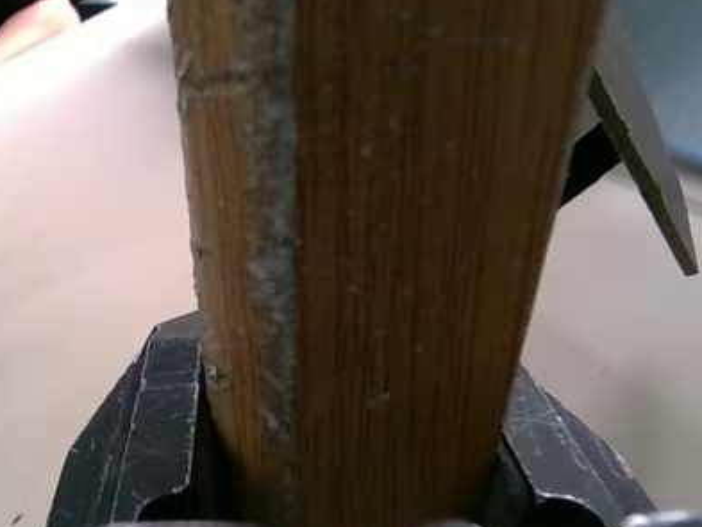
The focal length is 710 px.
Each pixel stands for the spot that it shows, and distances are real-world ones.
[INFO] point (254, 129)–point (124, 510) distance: 3.4 centimeters
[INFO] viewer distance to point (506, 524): 6.6 centimeters
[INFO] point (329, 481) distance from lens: 6.3 centimeters
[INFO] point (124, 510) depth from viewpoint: 5.7 centimeters
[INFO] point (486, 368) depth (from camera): 6.3 centimeters
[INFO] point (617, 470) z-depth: 6.8 centimeters
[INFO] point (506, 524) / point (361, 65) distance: 4.3 centimeters
